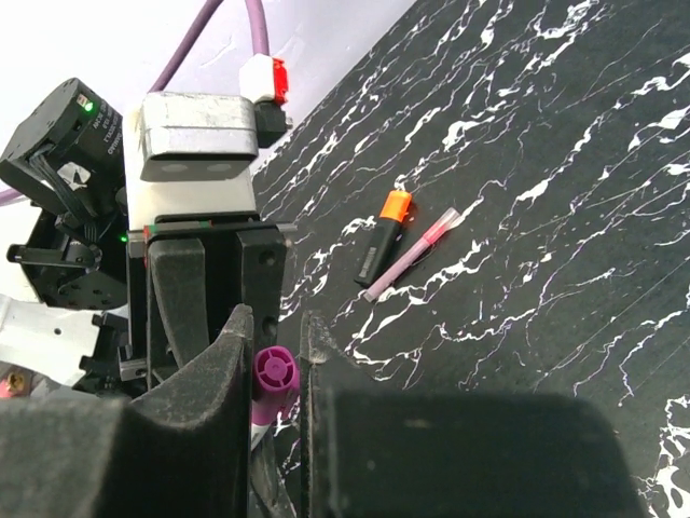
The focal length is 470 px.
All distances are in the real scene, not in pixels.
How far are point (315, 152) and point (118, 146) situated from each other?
0.43m

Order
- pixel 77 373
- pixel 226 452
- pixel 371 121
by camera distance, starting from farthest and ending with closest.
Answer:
1. pixel 371 121
2. pixel 77 373
3. pixel 226 452

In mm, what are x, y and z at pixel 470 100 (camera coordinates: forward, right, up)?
(524, 136, 172)

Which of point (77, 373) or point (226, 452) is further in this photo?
point (77, 373)

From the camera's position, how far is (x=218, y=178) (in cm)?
20.4

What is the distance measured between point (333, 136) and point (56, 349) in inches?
16.61

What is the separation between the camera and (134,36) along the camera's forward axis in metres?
0.58

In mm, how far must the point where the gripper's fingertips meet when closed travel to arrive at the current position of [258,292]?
67

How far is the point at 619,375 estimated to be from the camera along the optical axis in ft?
1.06

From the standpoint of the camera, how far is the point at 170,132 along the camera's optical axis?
0.16 metres

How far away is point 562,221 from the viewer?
39.7 centimetres

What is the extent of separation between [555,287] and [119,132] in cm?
32.5

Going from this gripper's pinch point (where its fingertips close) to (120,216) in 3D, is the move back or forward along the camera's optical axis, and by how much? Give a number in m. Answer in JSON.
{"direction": "forward", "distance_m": 0.134}

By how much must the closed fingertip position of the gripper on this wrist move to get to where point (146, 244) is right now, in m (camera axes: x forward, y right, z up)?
(0.044, -0.064, 0.025)

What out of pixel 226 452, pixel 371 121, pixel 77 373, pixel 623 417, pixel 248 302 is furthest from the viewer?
pixel 371 121

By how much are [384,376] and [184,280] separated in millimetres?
268

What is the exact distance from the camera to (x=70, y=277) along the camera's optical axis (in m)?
0.29

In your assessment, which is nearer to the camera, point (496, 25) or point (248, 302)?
point (248, 302)

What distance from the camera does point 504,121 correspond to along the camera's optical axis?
1.585ft

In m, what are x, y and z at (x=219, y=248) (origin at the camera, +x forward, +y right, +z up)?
(0.206, -0.057, 0.005)

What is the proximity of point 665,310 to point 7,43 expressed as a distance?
71.1 cm

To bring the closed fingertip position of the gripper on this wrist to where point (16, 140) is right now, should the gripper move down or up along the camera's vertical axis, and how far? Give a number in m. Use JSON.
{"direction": "up", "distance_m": 0.081}

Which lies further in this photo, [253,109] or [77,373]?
[77,373]

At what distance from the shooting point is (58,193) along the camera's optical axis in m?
0.23

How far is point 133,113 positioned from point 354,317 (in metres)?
0.33

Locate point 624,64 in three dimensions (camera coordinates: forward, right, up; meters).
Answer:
(0.436, 0.248, 0.173)

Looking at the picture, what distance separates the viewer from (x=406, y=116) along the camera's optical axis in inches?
22.53
